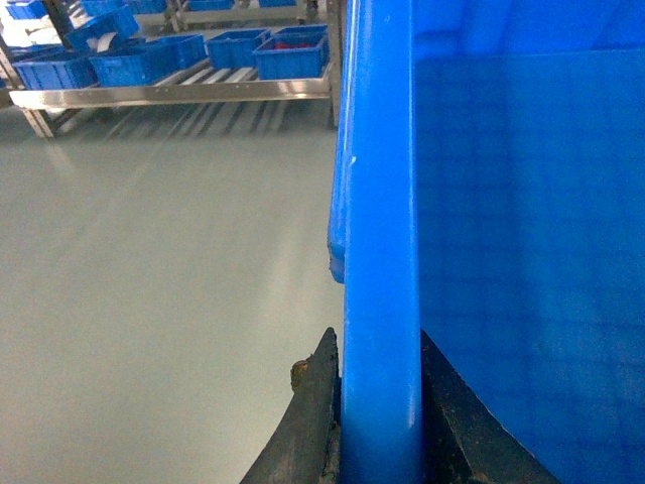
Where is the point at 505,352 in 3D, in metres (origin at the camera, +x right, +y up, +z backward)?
(0.095, -0.055, -0.222)

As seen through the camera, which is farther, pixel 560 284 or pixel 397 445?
pixel 560 284

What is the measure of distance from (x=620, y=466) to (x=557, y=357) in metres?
0.056

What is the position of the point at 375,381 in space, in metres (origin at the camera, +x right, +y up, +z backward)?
(0.008, -0.024, -0.074)

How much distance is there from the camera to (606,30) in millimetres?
267

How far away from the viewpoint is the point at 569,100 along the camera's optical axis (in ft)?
0.881

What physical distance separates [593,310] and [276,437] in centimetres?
22.2

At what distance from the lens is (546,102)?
27.0 centimetres

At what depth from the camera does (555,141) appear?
26.1 centimetres

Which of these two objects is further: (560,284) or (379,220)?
(560,284)

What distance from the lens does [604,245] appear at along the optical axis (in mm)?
239

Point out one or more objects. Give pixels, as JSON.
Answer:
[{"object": "metal shelf", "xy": [171, 95]}]

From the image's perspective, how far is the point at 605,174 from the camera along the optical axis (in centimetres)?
25.1

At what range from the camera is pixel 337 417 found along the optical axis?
80 millimetres

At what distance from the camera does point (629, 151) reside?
254 millimetres

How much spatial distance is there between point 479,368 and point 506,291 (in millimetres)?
48

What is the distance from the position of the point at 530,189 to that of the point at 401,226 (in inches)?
8.06

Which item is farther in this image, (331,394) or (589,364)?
(589,364)
